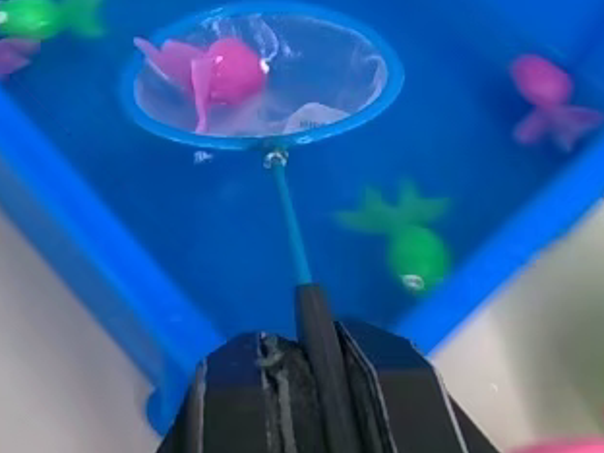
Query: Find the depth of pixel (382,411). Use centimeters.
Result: About 6.8 cm.
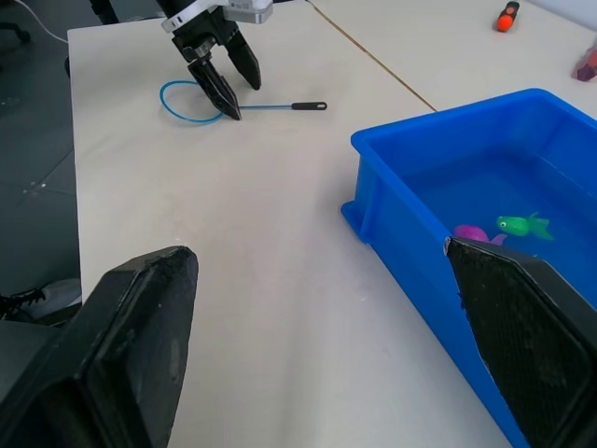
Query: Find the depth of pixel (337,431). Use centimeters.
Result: About 21.3 cm.
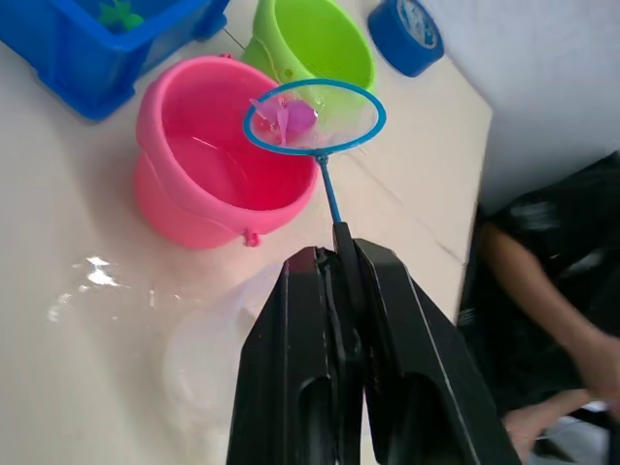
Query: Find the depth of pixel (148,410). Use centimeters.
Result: About 22.4 cm.
